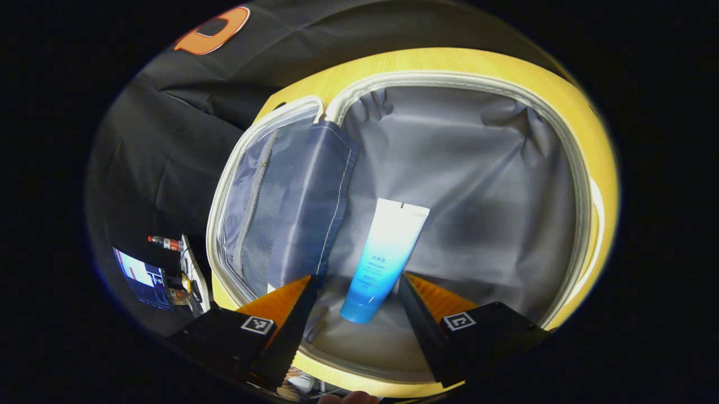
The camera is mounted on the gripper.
point (400, 143) distance to camera:
6.3 in.
point (486, 301) observed depth:
3.6 in.
depth reading for point (409, 270):
5.2 in.
depth reading for point (295, 236):
4.2 in.
farther object (point (442, 229) | point (314, 76)):
Point (314, 76).
point (280, 148) distance to camera:
7.5 in.
